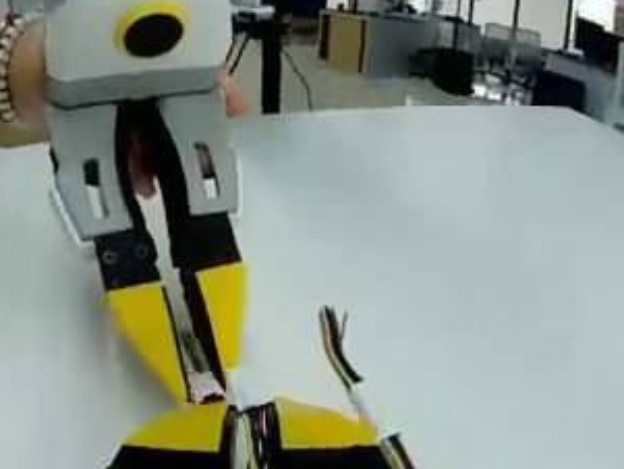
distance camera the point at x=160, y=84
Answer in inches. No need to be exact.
7 inches.
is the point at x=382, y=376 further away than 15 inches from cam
No.
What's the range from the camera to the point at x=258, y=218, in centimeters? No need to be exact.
35 centimeters.
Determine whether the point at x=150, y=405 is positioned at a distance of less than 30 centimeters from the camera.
Yes.
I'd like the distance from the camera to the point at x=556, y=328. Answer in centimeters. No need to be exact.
26 centimeters.
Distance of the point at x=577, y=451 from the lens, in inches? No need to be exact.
7 inches.
